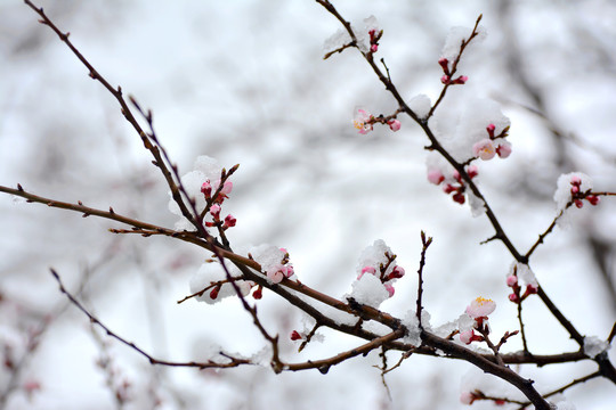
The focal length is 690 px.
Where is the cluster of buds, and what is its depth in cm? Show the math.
Pixel: (216, 202)
Opposite edges: (215, 182), (223, 229)
Apparent size = sqrt((223 - 215)^2 + (229 - 182)^2) = 48 px
True size: about 2.5 cm
Depth = focal length * true size / apparent size = 690 * 2.5 / 48 = 35.9 cm
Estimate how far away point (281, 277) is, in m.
0.335
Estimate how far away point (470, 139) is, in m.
0.390
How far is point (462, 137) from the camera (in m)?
0.391
